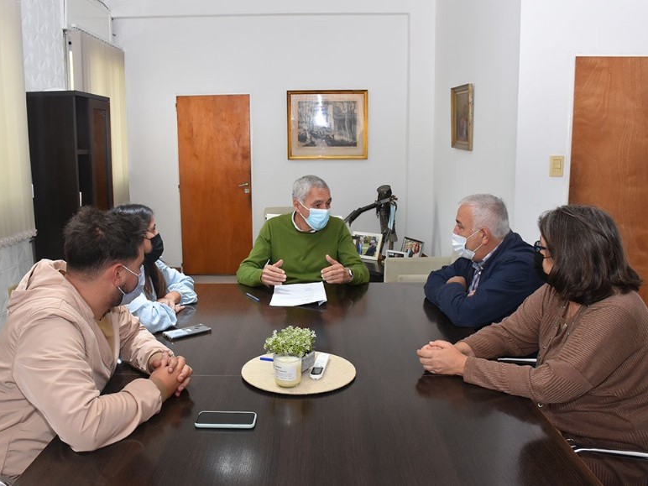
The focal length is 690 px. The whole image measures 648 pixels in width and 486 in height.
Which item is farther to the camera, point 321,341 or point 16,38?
point 16,38

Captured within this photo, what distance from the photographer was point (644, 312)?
2079mm

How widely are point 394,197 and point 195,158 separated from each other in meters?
2.33

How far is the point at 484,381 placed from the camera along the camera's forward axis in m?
2.13

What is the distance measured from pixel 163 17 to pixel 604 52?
16.2 feet

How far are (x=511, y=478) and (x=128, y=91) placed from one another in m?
6.96

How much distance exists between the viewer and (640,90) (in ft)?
14.2

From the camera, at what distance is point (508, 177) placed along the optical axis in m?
4.62

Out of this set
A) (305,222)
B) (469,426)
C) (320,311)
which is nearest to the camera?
(469,426)

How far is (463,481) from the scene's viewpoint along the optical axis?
1568 mm

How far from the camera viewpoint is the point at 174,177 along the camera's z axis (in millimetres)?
7786

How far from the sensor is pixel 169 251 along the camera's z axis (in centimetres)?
795

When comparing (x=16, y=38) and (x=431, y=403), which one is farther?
(x=16, y=38)

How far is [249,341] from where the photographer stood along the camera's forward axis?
2576 millimetres

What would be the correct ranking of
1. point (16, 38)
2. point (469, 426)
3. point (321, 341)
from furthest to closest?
1. point (16, 38)
2. point (321, 341)
3. point (469, 426)

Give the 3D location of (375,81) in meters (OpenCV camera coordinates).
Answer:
(0.57, -1.79, 7.59)

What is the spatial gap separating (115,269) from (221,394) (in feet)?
1.59

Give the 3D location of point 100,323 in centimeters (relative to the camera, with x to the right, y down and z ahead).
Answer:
(-70, 25, 217)

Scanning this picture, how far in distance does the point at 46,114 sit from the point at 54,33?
1272 mm

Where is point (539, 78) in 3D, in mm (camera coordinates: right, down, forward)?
(1359, -1038, 4337)

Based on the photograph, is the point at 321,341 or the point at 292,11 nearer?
the point at 321,341

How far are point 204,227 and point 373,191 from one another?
197 centimetres

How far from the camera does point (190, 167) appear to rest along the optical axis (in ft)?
25.4
